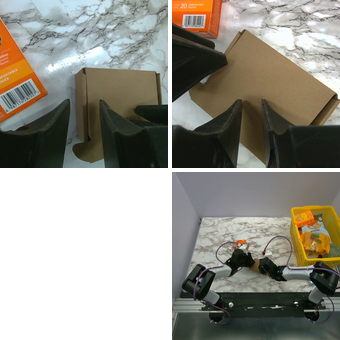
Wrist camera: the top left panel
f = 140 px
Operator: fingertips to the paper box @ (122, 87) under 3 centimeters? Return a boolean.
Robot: false
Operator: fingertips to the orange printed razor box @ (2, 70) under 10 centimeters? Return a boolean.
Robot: true
